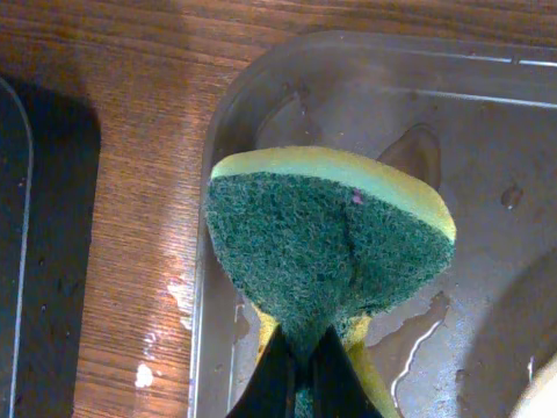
**Am I right that the surface at (x=326, y=316) is closer to the camera than the surface at (x=274, y=125), or not? Return JSON.**
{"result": true}

**Measure how far the surface at (x=231, y=47) and the surface at (x=290, y=117) are from each other. Measure in cm. Round it. Return JSON.**
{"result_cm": 4}

**How far away does the surface at (x=13, y=281) sit from the point where this was shot in cm? Round it. Return JSON.**
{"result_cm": 20}

**Let me know the depth of the surface at (x=347, y=112). Measure in cm. Round it. Return JSON.**
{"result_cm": 14}

**Let me check the distance from the surface at (x=326, y=316) to the surface at (x=274, y=125). Measure in cm. Round it. Return JSON.**
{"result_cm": 9}

**Find the distance between the surface at (x=231, y=47) and the camera. Measure in cm. Round it. Return JSON.**
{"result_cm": 15}

**Tell me how far into the scene the surface at (x=494, y=312) sits, measured from the camera. Measure in cm. Round it. Return JSON.**
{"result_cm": 14}

